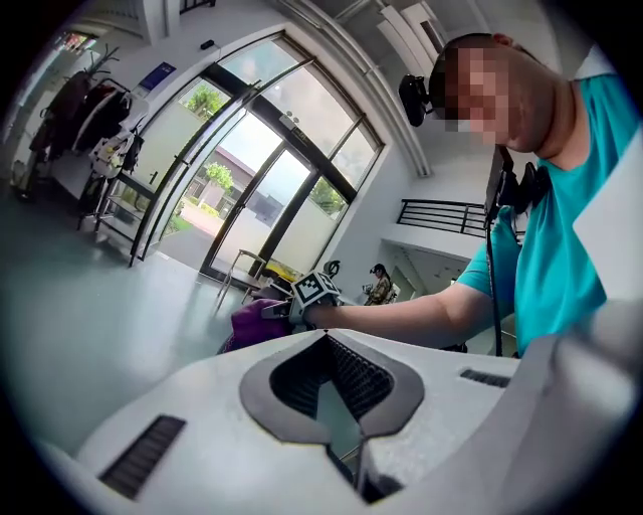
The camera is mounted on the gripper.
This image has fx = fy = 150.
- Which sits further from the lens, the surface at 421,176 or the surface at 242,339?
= surface at 421,176
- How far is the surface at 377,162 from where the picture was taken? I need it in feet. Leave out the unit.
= 10.3
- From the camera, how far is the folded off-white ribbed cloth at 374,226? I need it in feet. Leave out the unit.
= no folded off-white ribbed cloth in view
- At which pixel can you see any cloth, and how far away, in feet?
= 258,321, 1.1 feet
